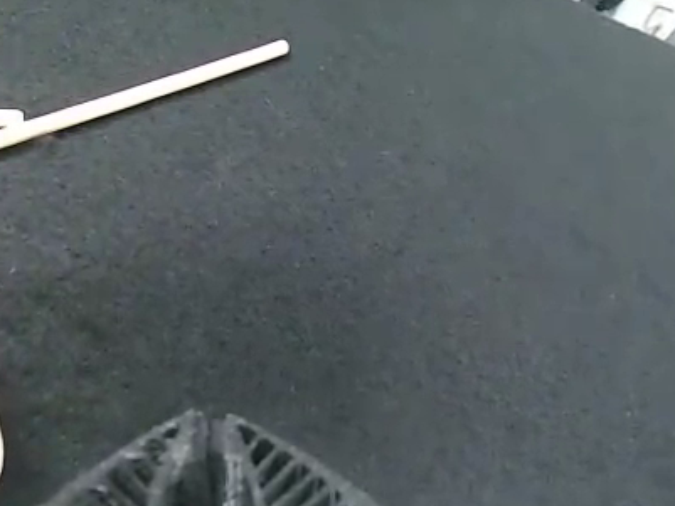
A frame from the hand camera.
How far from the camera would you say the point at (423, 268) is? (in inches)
10.1

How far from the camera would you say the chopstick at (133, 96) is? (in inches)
10.5

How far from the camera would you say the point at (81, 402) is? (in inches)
7.5

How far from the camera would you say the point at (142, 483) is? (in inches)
4.4

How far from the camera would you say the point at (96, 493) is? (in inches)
4.2

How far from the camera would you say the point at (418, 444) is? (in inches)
8.5

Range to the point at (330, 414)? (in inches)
8.4

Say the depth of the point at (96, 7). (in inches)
11.4

